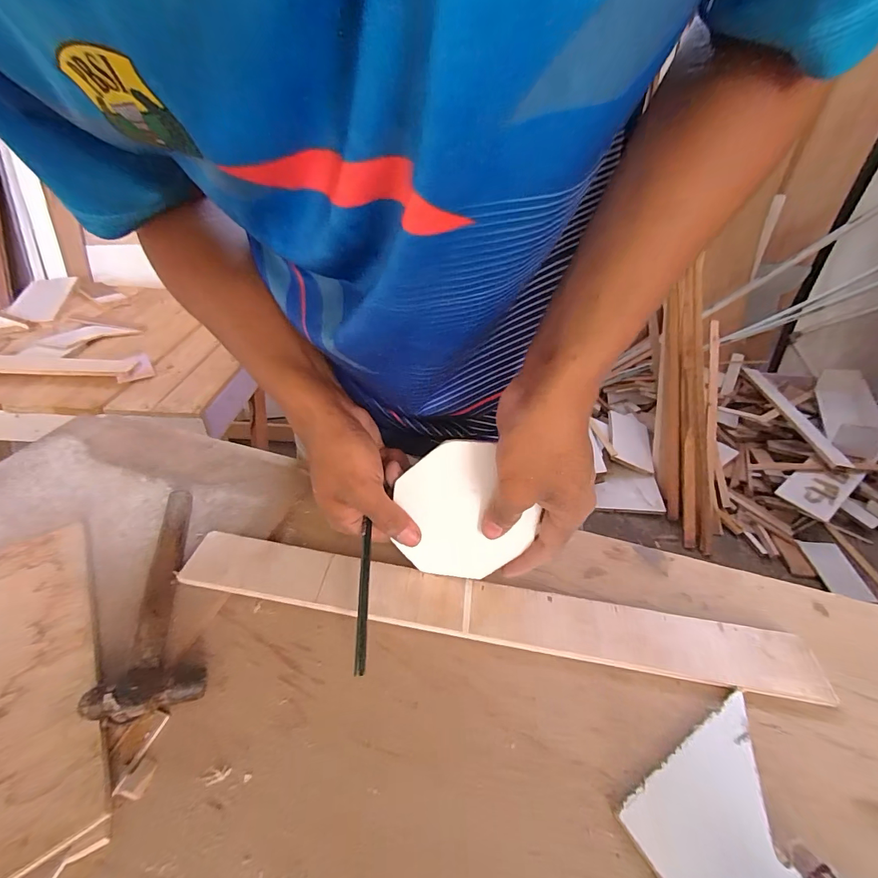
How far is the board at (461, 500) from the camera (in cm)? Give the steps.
Endpoints: (398, 506), (539, 506)
Real size: about 11.0 cm
Apparent size = 539 - 398 = 141 px
Focal length: about 400 px
Depth = focal length * real size / apparent size = 400 * 11.0 / 141 = 31.2 cm
